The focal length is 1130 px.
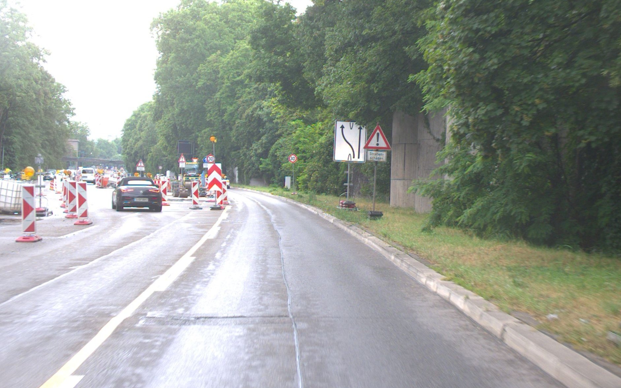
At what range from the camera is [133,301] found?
42.6 ft

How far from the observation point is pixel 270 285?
15202mm

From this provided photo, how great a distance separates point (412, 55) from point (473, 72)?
26.5 meters

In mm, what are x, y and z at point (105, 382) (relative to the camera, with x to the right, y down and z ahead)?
(-1469, 1347, 8120)

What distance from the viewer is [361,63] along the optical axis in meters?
46.7

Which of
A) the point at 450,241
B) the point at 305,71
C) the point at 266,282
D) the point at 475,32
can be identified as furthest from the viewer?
the point at 305,71

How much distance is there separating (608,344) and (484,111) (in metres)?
9.67

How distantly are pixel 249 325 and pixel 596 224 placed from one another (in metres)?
14.3

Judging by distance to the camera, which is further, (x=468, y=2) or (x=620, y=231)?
(x=620, y=231)

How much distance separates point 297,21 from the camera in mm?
68404

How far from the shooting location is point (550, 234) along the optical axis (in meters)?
22.8

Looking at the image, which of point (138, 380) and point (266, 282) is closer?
point (138, 380)

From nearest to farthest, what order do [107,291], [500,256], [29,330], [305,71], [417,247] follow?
[29,330], [107,291], [500,256], [417,247], [305,71]

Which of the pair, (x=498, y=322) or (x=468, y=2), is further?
(x=468, y=2)

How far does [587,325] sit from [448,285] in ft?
13.9

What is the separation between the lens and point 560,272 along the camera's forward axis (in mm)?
15491

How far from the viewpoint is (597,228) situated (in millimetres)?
23540

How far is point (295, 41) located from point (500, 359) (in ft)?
193

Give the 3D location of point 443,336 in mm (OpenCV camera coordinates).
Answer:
(1240, 1312, 10497)

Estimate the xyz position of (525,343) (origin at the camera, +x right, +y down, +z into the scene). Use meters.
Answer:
(1.82, 1.26, 9.59)

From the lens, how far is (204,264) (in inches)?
736

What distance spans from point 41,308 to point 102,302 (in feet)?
3.03

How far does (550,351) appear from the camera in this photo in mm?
8855
